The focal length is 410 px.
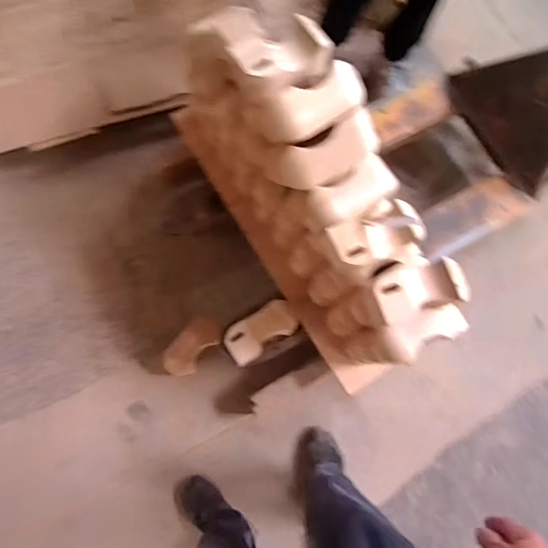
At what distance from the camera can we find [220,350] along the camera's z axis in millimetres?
1154

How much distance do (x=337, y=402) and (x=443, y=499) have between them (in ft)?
1.309

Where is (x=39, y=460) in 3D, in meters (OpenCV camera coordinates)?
(-0.663, 0.526, 1.147)

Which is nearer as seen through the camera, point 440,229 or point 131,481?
point 131,481

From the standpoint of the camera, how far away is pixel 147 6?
3.590 feet

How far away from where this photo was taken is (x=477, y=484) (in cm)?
116.9

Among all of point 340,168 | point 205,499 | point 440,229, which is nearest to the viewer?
point 340,168

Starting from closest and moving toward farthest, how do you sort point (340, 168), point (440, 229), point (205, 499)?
point (340, 168) < point (205, 499) < point (440, 229)

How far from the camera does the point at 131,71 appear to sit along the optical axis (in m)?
1.227

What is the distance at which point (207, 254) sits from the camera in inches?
47.53

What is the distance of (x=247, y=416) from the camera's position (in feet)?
3.720

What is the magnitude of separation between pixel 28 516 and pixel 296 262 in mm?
1026

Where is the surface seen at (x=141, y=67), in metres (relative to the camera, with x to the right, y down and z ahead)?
(-0.397, -0.621, 1.220)

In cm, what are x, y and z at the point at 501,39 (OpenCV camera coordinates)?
(96.4, -99.4, 172.0)

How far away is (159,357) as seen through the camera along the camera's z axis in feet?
3.843

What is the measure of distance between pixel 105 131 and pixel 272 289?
76.5 centimetres

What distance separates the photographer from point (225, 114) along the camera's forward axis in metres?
0.923

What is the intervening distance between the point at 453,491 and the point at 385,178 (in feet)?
3.049

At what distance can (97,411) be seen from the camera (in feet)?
3.807

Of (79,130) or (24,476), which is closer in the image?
(24,476)

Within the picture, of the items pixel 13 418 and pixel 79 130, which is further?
pixel 79 130

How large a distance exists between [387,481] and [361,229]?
30.82 inches

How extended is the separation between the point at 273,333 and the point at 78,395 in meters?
0.620
